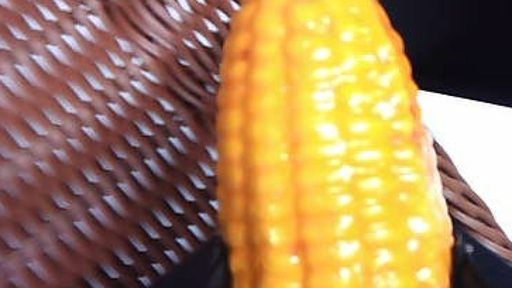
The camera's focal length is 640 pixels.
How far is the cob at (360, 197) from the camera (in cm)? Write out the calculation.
Actual size ≈ 4.3 cm
Edge pixels: (221, 204), (442, 193)
Apparent size = sqrt((442 - 221)^2 + (204 - 193)^2) = 221 px
Depth = focal length * actual size / apparent size = 640 * 4.3 / 221 = 12.5 cm
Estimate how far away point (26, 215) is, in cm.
20.6
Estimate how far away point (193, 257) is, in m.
0.115
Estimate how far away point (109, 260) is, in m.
0.213
